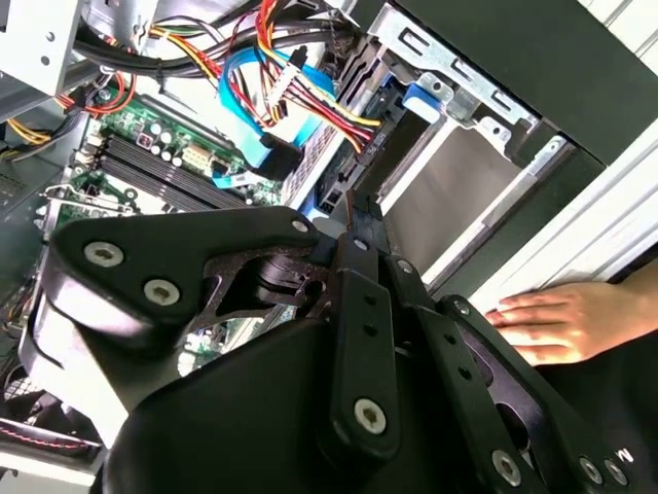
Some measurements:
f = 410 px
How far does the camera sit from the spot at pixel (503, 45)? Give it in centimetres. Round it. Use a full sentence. The spot at pixel (503, 45) appears at a camera distance of 15 cm.
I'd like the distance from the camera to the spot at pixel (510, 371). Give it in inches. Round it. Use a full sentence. The spot at pixel (510, 371) lies at roughly 4 in from the camera.
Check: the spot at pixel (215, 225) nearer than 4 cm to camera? no
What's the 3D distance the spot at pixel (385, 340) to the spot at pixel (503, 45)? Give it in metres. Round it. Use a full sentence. The spot at pixel (385, 340) and the spot at pixel (503, 45) sit about 0.13 m from each other.
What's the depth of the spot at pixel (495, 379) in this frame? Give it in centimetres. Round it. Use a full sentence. The camera sees the spot at pixel (495, 379) at a depth of 11 cm.
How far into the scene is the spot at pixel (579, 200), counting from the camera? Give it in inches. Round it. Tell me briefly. The depth of the spot at pixel (579, 200) is 15 in.
